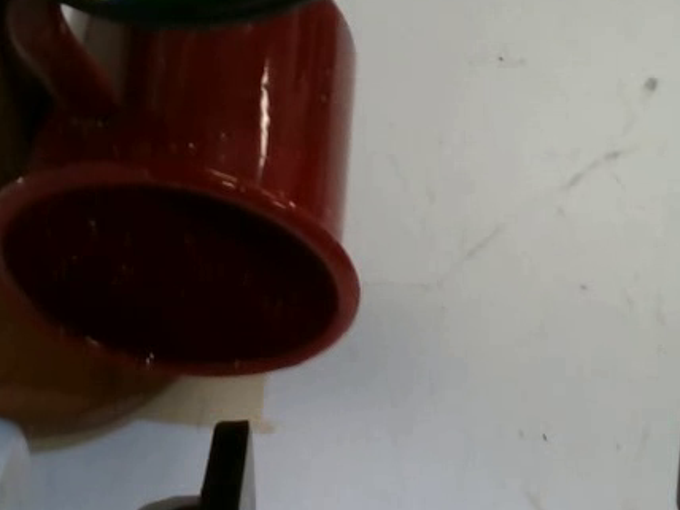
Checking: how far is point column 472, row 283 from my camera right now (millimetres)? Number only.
356
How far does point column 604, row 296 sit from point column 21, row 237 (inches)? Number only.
8.3
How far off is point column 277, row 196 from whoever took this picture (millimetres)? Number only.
221
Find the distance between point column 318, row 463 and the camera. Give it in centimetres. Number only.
32.0
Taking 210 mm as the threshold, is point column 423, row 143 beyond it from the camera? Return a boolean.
True
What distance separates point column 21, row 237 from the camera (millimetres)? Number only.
252
